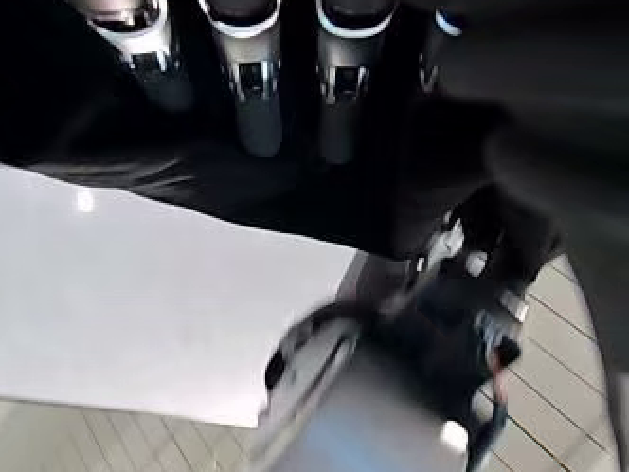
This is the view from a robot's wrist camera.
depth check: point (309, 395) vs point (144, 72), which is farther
point (309, 395)
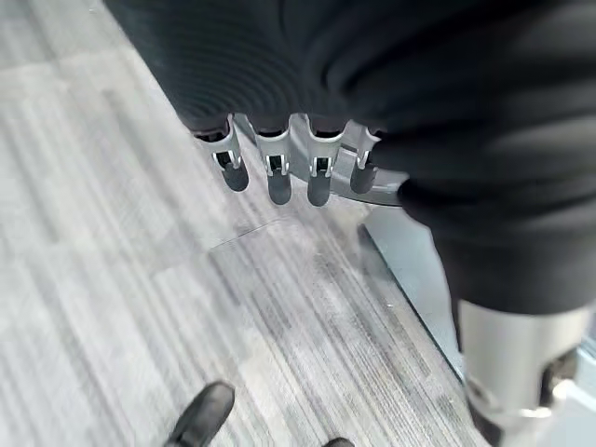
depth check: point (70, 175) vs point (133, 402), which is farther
point (70, 175)
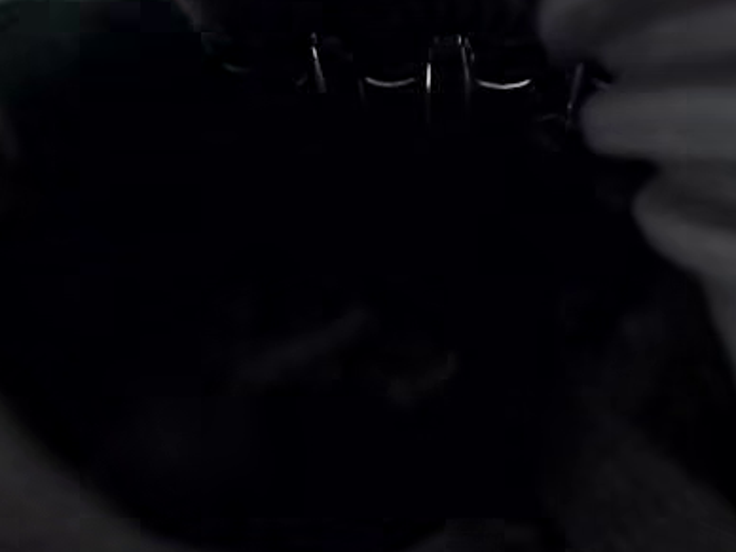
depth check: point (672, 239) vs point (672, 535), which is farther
point (672, 535)
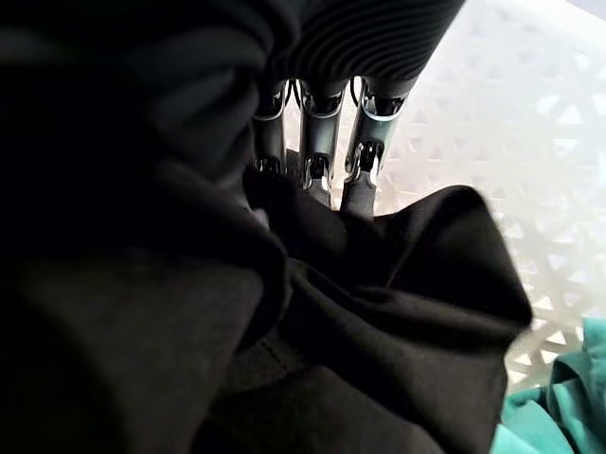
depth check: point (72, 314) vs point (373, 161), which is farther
point (373, 161)
